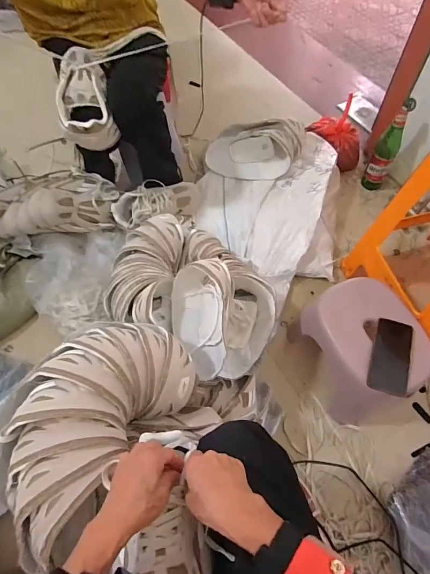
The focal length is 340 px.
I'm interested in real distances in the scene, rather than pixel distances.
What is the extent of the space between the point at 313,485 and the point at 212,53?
1583 mm

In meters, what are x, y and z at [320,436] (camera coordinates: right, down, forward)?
(0.257, 0.363, 0.791)

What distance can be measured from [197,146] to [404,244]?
83.0cm

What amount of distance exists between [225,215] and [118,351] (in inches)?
25.02

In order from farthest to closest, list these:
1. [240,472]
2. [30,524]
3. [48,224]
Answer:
[48,224] → [30,524] → [240,472]

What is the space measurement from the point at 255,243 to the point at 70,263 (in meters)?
0.57

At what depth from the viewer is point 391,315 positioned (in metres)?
0.74

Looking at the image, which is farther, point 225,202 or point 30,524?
point 225,202

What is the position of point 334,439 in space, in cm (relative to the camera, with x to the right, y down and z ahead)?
(29.1, 37.1, 78.7)

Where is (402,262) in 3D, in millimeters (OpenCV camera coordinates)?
(595, -75, 1061)

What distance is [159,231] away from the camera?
0.87 meters

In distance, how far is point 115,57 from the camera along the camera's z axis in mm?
974

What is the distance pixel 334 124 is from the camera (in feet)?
3.98

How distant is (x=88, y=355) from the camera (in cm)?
53.4

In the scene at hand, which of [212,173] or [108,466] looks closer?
[108,466]

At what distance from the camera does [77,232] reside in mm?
1077

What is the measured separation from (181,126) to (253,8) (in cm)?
89.8

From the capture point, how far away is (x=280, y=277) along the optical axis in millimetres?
987

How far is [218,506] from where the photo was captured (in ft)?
1.13

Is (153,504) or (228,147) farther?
(228,147)

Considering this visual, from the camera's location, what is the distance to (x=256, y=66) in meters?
1.45

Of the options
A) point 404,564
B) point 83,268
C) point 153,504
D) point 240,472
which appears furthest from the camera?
point 83,268

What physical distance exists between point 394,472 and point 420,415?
0.533ft
